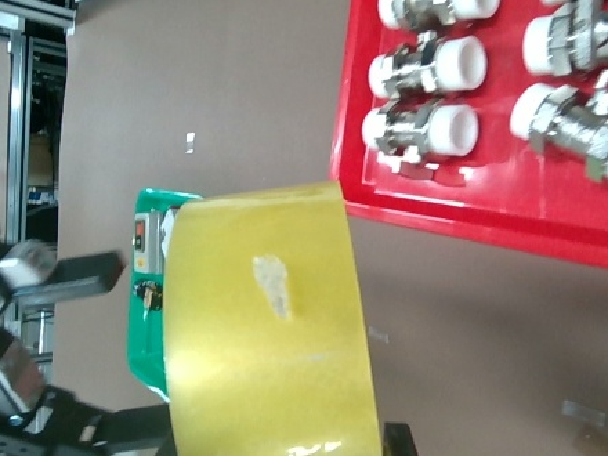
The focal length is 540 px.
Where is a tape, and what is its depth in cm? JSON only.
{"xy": [268, 373], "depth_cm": 13.0}
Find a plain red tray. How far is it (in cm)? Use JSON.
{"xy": [524, 201], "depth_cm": 42.4}
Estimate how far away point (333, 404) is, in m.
0.129
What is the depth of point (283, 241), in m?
0.141
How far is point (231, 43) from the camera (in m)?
0.757
